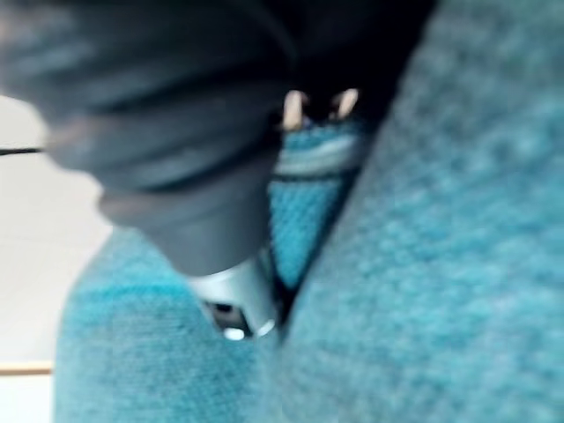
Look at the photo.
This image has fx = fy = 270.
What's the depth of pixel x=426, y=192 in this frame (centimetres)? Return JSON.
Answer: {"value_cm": 6}
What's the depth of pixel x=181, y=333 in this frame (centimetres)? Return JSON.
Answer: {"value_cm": 10}
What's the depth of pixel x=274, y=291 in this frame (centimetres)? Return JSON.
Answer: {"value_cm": 7}
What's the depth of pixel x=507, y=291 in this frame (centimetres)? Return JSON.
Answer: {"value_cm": 5}
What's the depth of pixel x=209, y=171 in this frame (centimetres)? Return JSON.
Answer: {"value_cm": 7}
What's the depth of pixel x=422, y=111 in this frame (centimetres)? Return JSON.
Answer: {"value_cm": 7}
